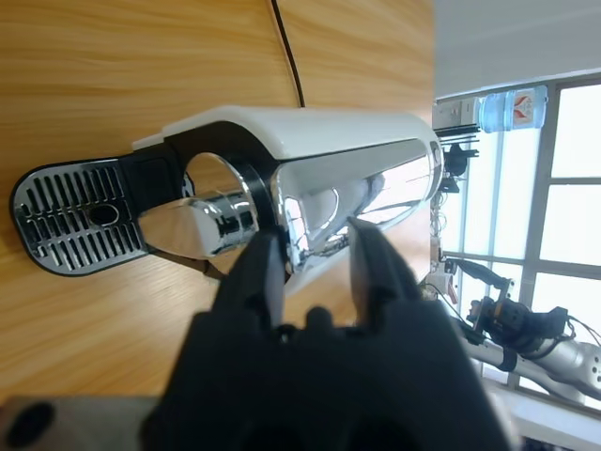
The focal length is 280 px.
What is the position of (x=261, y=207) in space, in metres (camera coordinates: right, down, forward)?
(-0.020, -0.016, 0.125)

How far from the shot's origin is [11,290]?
19.9cm

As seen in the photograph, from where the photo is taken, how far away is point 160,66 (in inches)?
10.12

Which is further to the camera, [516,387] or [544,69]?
[516,387]

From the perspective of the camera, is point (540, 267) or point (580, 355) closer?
point (580, 355)

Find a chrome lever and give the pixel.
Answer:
(351, 202)

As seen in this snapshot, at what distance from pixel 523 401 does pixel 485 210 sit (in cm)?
157.9

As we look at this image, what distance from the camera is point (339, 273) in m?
0.55

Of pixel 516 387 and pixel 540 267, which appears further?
pixel 516 387

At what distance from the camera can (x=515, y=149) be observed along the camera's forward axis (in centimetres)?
186.9

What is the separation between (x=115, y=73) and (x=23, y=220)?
140 mm

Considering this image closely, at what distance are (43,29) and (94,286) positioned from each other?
19.9 centimetres

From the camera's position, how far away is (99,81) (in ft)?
0.73

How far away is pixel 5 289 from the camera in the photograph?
19.6cm

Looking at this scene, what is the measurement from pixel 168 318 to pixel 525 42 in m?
2.07

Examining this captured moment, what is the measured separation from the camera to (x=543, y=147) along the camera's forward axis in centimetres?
177.7

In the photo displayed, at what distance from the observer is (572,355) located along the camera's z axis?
1.235 ft

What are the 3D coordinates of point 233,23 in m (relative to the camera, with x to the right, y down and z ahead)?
(-0.082, -0.245, 0.307)
